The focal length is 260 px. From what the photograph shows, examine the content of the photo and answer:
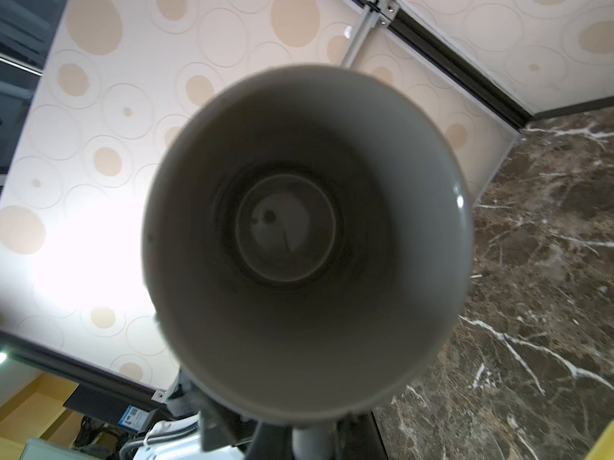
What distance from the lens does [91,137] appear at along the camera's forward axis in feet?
1.865

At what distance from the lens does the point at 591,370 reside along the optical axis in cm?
29.3

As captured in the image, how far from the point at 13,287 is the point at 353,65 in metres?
0.922

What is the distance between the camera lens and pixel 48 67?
53.8 cm

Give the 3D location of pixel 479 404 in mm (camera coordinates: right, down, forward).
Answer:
(267, 254, 390)

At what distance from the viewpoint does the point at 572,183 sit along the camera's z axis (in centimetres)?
40.8

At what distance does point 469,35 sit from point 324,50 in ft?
0.953

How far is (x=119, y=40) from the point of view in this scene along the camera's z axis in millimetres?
536

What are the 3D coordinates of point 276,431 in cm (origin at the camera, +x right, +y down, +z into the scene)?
(-0.8, 4.7, 6.5)

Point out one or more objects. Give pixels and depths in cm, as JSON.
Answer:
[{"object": "handle", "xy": [313, 441], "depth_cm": 6.1}]

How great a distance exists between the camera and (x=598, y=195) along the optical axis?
14.40 inches

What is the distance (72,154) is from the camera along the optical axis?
57.3 cm

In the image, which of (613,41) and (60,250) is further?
(60,250)

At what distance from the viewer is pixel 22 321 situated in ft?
2.109

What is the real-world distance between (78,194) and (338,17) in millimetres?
679

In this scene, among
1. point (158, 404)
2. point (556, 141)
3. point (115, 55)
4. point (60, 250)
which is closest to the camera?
point (556, 141)

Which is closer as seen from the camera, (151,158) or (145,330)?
(151,158)

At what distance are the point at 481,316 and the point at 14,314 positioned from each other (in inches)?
40.46
